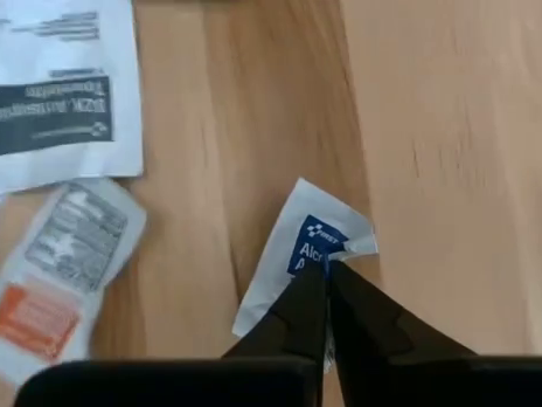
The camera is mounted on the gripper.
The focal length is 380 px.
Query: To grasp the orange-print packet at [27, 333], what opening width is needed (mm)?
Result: Approx. 29mm.
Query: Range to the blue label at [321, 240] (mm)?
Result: Approx. 112mm.
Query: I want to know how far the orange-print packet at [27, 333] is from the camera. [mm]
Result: Approx. 106mm.
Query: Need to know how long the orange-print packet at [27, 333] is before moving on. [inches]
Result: Approx. 2.5in.
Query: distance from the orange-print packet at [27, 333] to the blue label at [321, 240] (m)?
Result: Approx. 0.088m.
